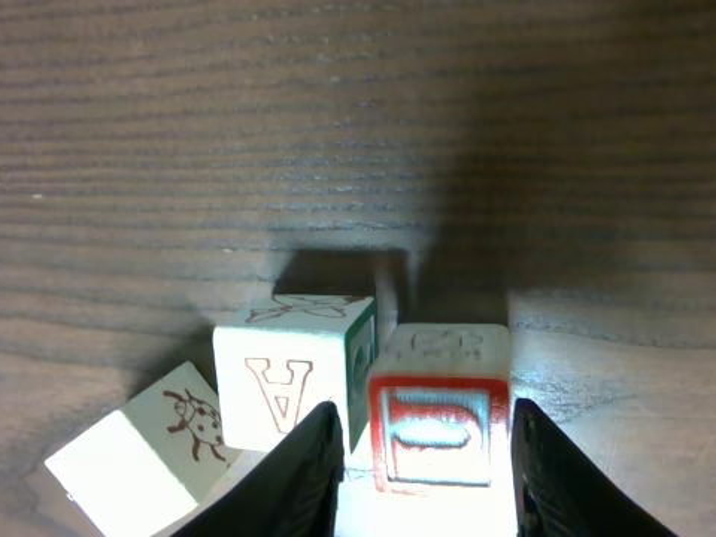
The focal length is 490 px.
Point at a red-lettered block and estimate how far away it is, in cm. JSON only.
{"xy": [439, 387], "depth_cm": 9.9}
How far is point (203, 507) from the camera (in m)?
0.150
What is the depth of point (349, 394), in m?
0.104
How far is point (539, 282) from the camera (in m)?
0.122
